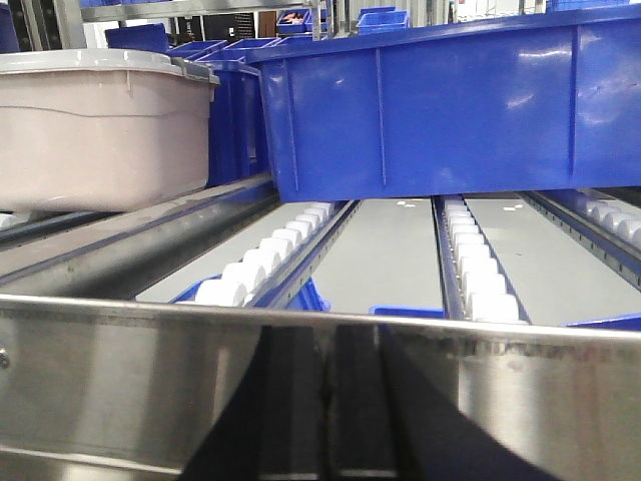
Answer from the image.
Question: how far away is the spot at pixel 316,402 from the camera in this shot
(Unit: m) Digits only.
Answer: 0.084

Question: How much distance lies between the spot at pixel 610,410 and the spot at pixel 244,68, point to point? (Unit: m) Digits only.
Answer: 0.586

Question: depth of the spot at pixel 36,323
(Unit: m) Digits only.
Answer: 0.200

